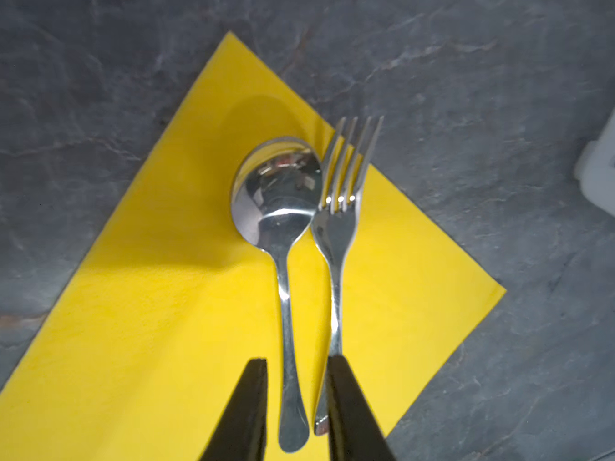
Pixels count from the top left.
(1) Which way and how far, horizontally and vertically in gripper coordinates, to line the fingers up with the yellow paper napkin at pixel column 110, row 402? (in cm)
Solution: 7.2 left, then 3.7 down
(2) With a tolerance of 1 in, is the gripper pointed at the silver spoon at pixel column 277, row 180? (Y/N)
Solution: N
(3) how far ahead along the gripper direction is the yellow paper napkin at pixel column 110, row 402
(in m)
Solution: 0.017
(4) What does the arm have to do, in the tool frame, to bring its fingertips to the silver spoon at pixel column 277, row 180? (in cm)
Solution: 0.3 left, then 4.6 up, then 3.7 forward
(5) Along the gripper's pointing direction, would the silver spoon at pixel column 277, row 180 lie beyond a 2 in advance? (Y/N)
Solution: N
